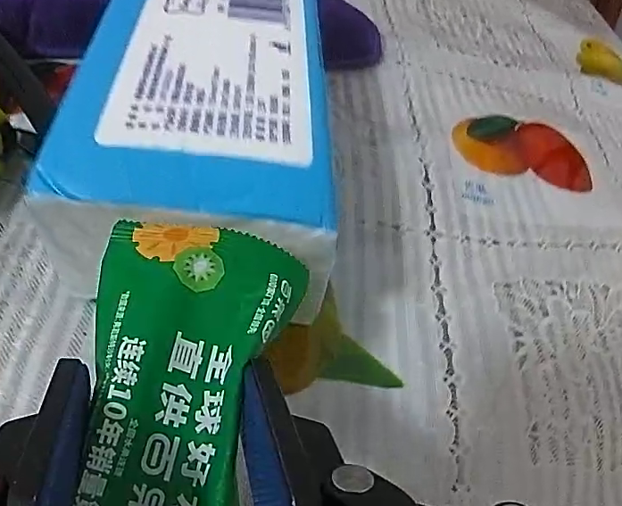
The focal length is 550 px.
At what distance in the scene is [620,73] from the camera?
355mm

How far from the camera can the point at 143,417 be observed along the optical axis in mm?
103

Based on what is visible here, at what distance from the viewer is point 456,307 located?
203 mm

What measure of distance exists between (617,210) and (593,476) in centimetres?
14.3

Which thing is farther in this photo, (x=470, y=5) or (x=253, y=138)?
(x=470, y=5)

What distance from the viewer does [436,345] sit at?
191mm

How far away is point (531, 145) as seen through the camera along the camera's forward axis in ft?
0.90

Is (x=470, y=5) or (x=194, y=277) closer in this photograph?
(x=194, y=277)

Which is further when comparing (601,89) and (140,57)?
(601,89)

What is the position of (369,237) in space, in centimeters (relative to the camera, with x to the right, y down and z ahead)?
(2.4, -0.6, 21.7)

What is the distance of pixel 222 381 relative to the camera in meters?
0.11

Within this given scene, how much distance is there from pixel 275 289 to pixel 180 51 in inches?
3.80

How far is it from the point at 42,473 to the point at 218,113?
4.66 inches

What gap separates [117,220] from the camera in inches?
5.58

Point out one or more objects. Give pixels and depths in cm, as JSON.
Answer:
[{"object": "blue tissue pack", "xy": [205, 91], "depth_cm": 16.6}, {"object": "green wet-wipe packet", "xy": [153, 485], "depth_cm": 9.5}]

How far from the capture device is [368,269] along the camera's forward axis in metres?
0.21

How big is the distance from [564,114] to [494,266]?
0.14 metres

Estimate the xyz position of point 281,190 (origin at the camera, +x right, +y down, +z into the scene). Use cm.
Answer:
(-0.8, -1.7, 14.9)
